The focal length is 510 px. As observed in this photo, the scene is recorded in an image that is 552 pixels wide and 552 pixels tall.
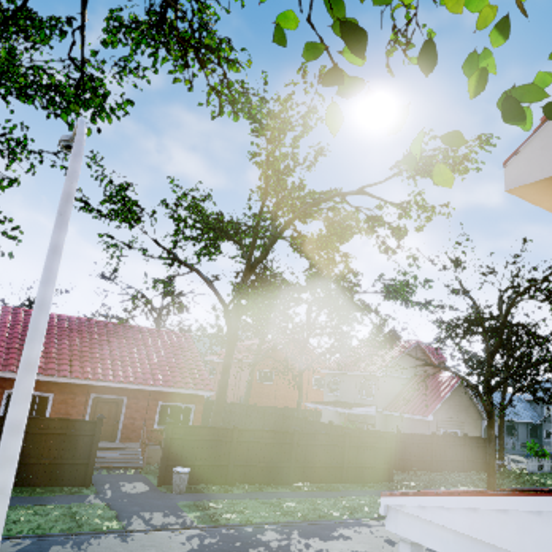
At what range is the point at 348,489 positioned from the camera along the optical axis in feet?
79.2

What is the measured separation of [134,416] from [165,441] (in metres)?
6.41

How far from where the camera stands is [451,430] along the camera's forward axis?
125 ft

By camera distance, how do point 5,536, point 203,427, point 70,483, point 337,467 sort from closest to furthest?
point 5,536 < point 70,483 < point 203,427 < point 337,467

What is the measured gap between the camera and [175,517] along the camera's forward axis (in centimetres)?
1705

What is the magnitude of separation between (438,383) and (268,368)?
20335 millimetres

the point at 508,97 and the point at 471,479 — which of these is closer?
the point at 508,97

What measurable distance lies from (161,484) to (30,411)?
812 centimetres

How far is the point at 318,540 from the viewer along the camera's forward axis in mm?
15965

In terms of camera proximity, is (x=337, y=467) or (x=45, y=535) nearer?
(x=45, y=535)

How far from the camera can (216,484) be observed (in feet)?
72.3

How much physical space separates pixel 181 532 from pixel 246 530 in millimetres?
2066

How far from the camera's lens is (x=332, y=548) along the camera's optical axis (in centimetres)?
1526

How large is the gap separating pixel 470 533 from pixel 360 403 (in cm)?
4071

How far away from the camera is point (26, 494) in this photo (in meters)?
18.0

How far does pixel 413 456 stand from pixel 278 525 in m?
16.4

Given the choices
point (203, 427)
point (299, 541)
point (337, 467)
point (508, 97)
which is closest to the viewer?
point (508, 97)

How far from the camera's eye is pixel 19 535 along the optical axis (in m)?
14.3

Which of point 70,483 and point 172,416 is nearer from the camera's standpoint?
point 70,483

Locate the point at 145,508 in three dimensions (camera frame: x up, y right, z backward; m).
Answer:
(-7.90, -4.32, -17.73)

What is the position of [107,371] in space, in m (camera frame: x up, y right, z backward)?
(-4.87, -8.32, -26.58)

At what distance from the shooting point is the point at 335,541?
15.9 metres

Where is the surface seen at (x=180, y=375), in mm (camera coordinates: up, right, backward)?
(-5506, -5109, -28645)
